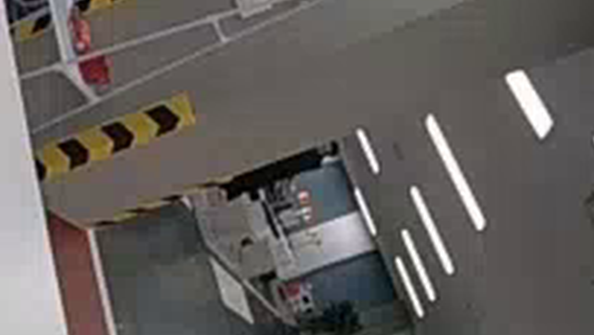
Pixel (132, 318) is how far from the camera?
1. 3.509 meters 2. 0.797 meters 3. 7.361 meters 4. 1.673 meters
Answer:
1. 3.509 meters
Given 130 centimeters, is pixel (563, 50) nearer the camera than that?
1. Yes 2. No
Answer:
2. No
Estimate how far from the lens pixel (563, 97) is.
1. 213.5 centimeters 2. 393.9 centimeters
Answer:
2. 393.9 centimeters
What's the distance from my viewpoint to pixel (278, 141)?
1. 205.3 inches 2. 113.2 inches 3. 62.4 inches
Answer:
2. 113.2 inches
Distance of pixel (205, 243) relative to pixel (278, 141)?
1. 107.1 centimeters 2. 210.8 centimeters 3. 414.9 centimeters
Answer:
3. 414.9 centimeters
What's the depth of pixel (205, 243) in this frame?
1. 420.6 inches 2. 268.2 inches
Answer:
2. 268.2 inches
